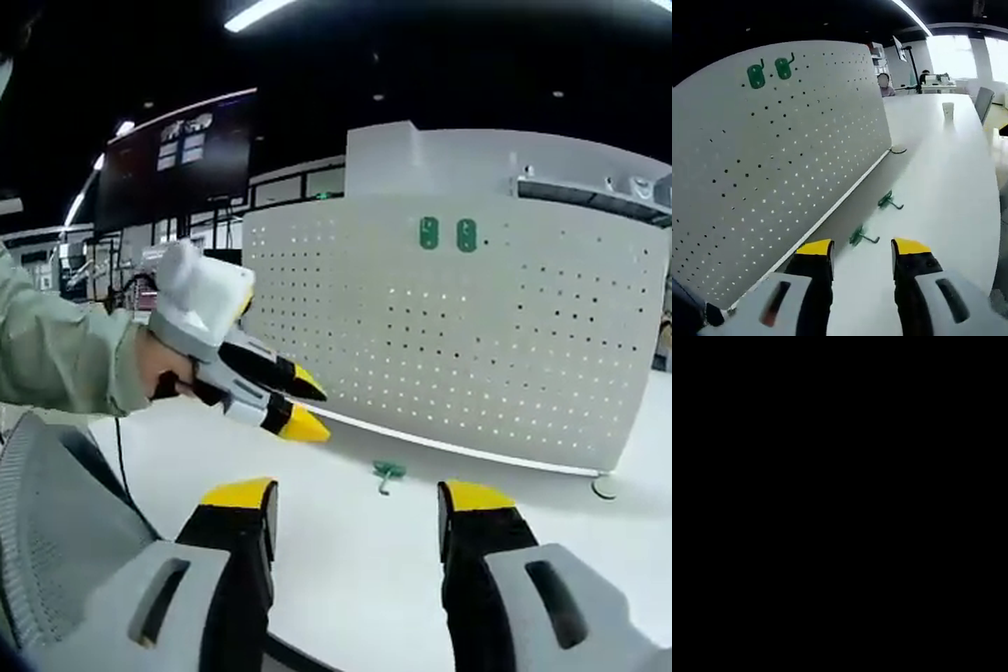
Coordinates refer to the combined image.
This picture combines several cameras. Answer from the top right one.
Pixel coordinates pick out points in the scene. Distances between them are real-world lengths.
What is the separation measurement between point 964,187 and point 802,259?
33.6cm

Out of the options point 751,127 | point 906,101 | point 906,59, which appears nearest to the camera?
point 751,127

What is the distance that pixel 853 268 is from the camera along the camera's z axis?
19.9 cm

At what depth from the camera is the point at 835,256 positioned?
22.9 cm

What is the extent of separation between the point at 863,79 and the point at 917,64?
576.1 centimetres

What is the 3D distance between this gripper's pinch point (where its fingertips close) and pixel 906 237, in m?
0.14

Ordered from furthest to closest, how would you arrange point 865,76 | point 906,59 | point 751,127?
point 906,59, point 865,76, point 751,127

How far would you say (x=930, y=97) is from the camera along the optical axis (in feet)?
4.03

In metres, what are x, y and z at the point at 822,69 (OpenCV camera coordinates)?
(-0.043, -0.201, 0.254)

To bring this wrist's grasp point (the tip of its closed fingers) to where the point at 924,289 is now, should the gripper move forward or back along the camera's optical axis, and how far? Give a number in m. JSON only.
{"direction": "back", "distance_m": 0.084}

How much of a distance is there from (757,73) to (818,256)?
0.25 m

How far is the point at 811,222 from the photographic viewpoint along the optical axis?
0.967ft

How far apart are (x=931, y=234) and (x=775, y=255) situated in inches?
11.47

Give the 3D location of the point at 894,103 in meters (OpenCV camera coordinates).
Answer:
(0.514, -0.635, 1.271)

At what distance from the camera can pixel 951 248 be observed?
15.5cm

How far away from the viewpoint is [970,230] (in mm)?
160

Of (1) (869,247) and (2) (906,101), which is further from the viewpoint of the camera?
(2) (906,101)

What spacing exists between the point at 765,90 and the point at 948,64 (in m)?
5.97

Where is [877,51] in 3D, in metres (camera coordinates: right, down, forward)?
(1.047, -3.802, 3.604)

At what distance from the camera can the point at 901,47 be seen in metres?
1.45

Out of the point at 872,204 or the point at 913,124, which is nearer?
the point at 872,204

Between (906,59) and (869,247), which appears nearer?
(869,247)

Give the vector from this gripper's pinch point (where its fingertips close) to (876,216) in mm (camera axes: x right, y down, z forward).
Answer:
(57, 43, 154)

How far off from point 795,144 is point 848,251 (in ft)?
0.68

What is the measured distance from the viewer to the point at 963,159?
1.022 feet

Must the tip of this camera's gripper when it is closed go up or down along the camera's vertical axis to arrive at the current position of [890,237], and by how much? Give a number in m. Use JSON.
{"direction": "down", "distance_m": 0.068}

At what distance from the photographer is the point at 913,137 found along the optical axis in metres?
0.52
